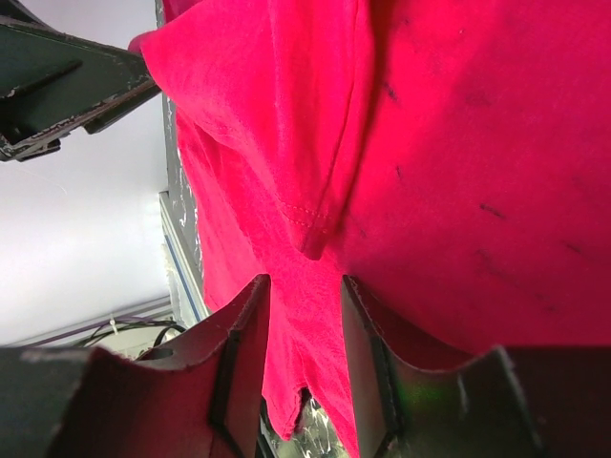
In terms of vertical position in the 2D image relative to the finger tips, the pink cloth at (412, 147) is further up.
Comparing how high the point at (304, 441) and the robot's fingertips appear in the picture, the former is lower.
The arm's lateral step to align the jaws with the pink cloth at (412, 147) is 30 mm right.
